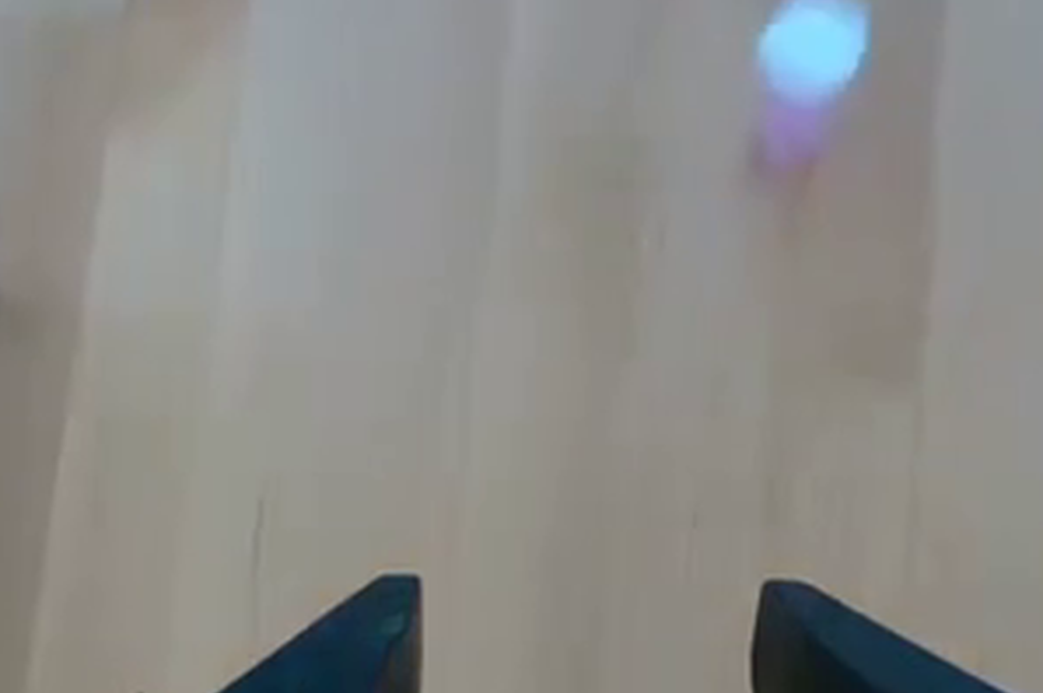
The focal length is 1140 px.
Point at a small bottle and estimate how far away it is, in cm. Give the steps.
Location: (817, 29)
Edge pixels: (758, 57), (841, 95)
Size in pixels = √((841 − 758)² + (95 − 57)²) = 91 px
Real size ≈ 2.5 cm
Depth = focal length × real size / size in pixels = 1140 × 2.5 / 91 = 31.3 cm
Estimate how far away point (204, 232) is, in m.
0.393
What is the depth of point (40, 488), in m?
0.389
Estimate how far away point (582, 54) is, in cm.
38.1
